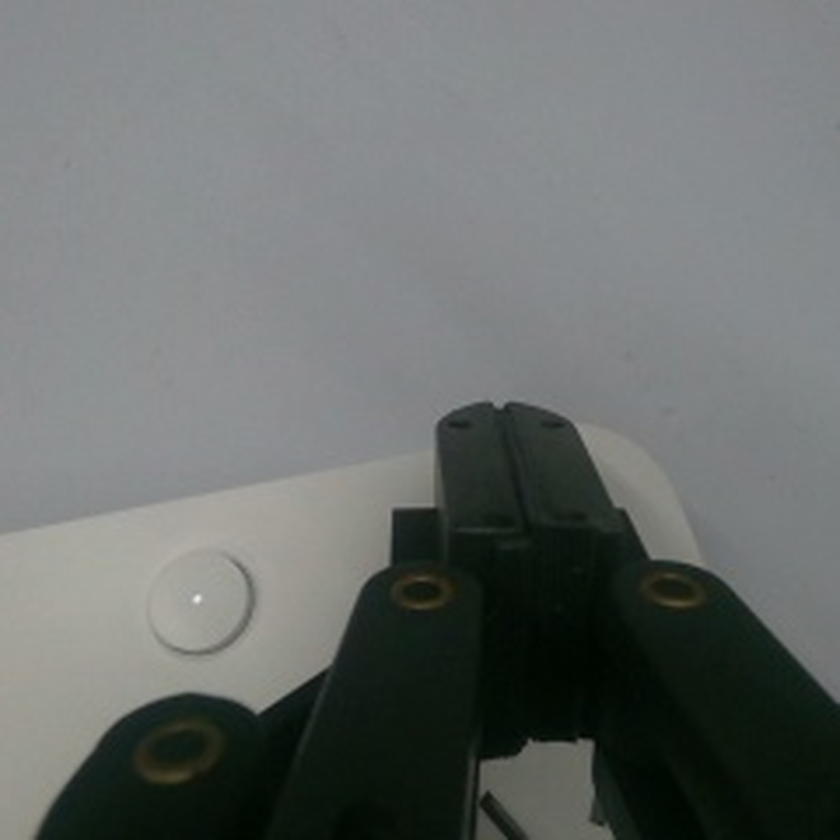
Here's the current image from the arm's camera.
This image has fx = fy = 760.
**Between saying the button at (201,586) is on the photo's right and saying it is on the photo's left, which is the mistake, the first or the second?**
The first.

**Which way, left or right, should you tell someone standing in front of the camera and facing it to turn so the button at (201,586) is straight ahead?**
Right.

